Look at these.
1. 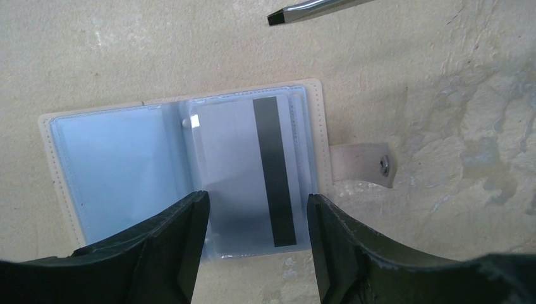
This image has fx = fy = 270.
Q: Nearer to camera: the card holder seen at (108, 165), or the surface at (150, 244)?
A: The surface at (150, 244)
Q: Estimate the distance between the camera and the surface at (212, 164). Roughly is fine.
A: 152 millimetres
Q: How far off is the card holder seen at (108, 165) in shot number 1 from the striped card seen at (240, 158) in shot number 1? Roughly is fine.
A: 72 millimetres
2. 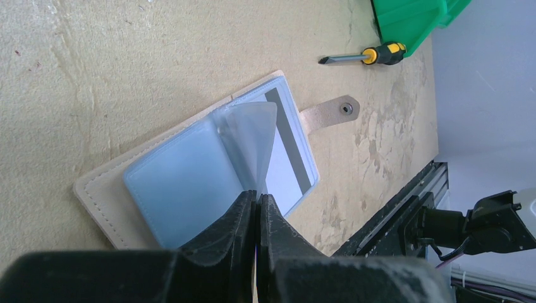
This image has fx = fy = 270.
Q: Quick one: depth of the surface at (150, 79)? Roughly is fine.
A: 139 millimetres
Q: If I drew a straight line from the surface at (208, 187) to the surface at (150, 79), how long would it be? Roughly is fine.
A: 67 millimetres
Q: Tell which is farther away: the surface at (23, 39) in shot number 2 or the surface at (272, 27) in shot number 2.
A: The surface at (272, 27) in shot number 2
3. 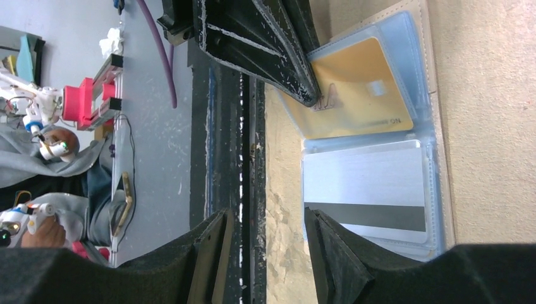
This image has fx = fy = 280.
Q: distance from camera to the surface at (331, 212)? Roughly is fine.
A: 187 millimetres
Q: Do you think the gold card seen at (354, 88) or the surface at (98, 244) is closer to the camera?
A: The gold card seen at (354, 88)
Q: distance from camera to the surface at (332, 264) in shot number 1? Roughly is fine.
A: 94 millimetres
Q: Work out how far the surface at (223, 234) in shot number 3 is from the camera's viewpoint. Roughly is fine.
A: 119 millimetres
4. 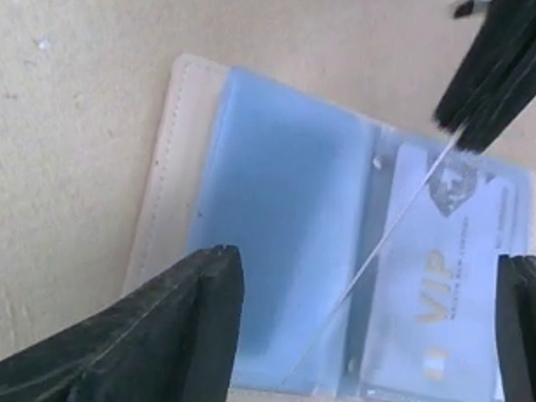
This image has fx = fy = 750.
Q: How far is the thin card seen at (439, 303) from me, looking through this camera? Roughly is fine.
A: 265 millimetres
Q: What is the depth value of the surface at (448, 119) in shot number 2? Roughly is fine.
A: 675 millimetres
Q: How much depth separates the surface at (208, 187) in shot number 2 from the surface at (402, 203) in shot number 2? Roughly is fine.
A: 286 millimetres
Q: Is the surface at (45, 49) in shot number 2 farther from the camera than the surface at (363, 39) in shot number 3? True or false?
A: False
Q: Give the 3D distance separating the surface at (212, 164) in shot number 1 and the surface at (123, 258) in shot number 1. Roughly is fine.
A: 91 millimetres
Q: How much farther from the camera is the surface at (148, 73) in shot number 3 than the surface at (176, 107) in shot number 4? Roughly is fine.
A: 279 millimetres
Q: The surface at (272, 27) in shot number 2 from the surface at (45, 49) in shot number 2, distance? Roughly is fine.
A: 148 millimetres
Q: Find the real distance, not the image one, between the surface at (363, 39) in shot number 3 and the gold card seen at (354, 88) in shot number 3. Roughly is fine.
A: 27 millimetres
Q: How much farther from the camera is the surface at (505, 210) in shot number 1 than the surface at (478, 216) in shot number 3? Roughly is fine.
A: 41 millimetres
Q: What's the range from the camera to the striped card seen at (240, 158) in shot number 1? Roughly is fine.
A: 151 millimetres
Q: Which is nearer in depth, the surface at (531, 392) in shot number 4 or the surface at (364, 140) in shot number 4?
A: The surface at (531, 392) in shot number 4
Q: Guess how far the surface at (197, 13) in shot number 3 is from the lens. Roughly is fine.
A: 159 millimetres
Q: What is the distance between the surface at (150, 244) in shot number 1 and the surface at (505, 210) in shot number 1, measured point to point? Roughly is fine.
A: 211 millimetres
